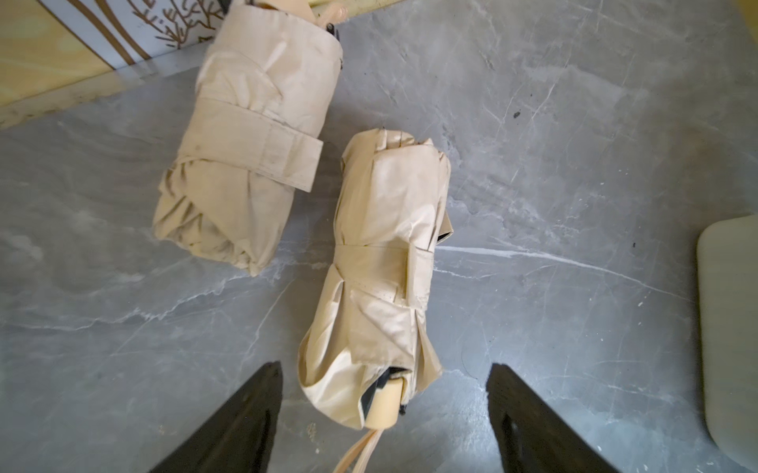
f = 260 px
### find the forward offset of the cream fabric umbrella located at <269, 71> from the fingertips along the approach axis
10.3 centimetres

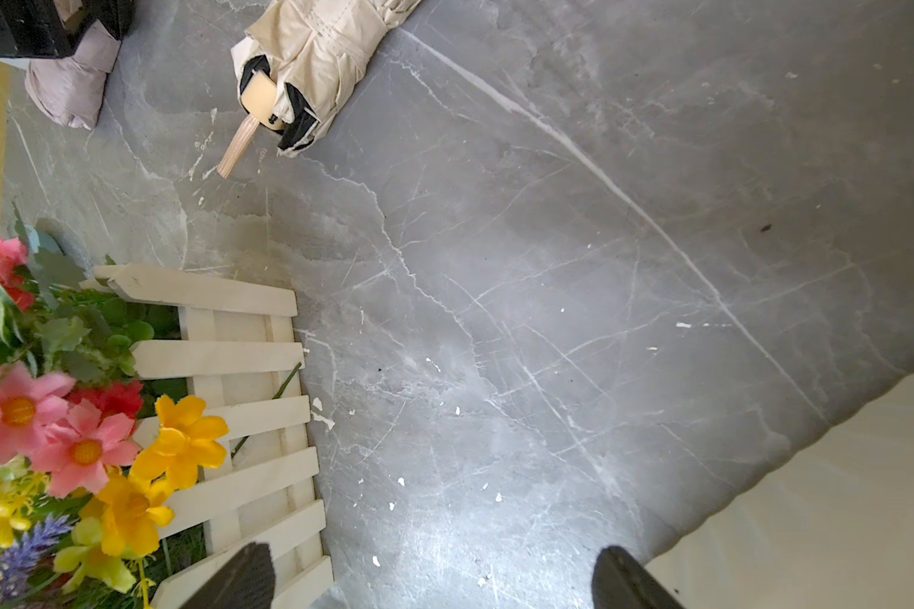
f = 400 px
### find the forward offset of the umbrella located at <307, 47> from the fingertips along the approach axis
21.9 centimetres

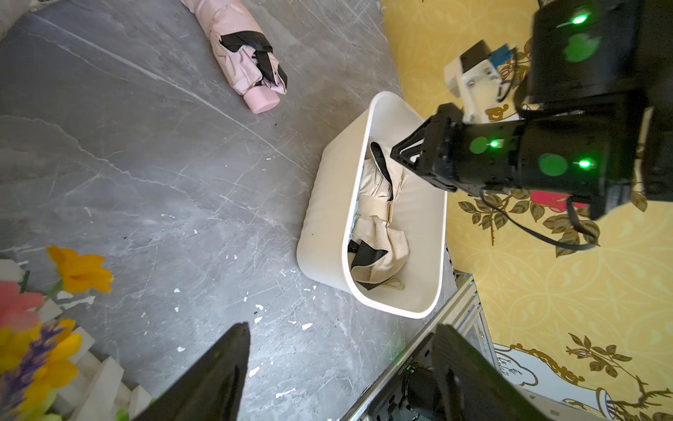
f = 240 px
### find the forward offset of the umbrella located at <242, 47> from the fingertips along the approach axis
27.3 centimetres

